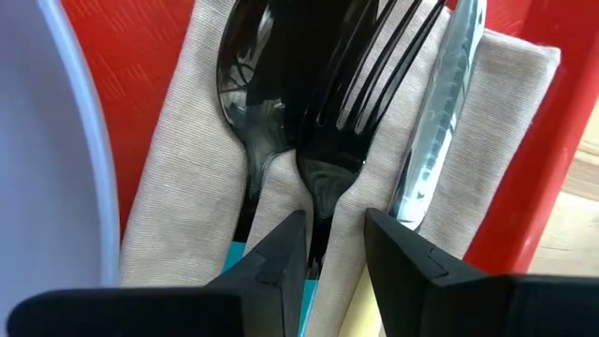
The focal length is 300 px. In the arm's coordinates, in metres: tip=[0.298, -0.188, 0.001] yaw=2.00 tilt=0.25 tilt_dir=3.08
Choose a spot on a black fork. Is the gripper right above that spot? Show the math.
Black fork: at (329, 172)
Where the gripper would land: (333, 220)
Error right in the image ≈ -0.003 m
Error up in the image ≈ 0.018 m
Image right, in the arm's axes = (cos(yaw), sin(yaw)) = (cos(2.00), sin(2.00)) = (-0.416, 0.909)
Image up, in the arm's axes = (-sin(yaw), cos(yaw)) = (-0.909, -0.416)
Move = error right × image right + error up × image up = -0.003 × (-0.416, 0.909) + 0.018 × (-0.909, -0.416) = (-0.015, -0.010) m
Goal = tip + move = (0.298, -0.188) + (-0.015, -0.010) = (0.283, -0.198) m
Length of the move = √((-0.015)² + (-0.010)²) = 0.018 m
Lined up (within 0.02 m)? 0.018 < 0.02, so yes
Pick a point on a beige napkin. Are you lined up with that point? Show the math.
Beige napkin: at (178, 187)
Where the gripper would land: (333, 220)
Error right in the image ≈ -0.052 m
Error up in the image ≈ 0.015 m
Image right, in the arm's axes = (cos(yaw), sin(yaw)) = (cos(2.00), sin(2.00)) = (-0.416, 0.909)
Image up, in the arm's axes = (-sin(yaw), cos(yaw)) = (-0.909, -0.416)
Move = error right × image right + error up × image up = -0.052 × (-0.416, 0.909) + 0.015 × (-0.909, -0.416) = (0.008, -0.054) m
Goal = tip + move = (0.298, -0.188) + (0.008, -0.054) = (0.306, -0.242) m
Length of the move = √(0.008² + (-0.054)²) = 0.055 m
Lined up (within 0.02 m)? 0.055 ≥ 0.02, so no
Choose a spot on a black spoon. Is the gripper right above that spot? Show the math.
Black spoon: at (253, 84)
Where the gripper would land: (333, 220)
Error right in the image ≈ -0.028 m
Error up in the image ≈ 0.046 m
Image right, in the arm's axes = (cos(yaw), sin(yaw)) = (cos(2.00), sin(2.00)) = (-0.416, 0.909)
Image up, in the arm's axes = (-sin(yaw), cos(yaw)) = (-0.909, -0.416)
Move = error right × image right + error up × image up = -0.028 × (-0.416, 0.909) + 0.046 × (-0.909, -0.416) = (-0.030, -0.045) m
Goal = tip + move = (0.298, -0.188) + (-0.030, -0.045) = (0.268, -0.233) m
Length of the move = √((-0.030)² + (-0.045)²) = 0.054 m
Lined up (within 0.02 m)? 0.054 ≥ 0.02, so no
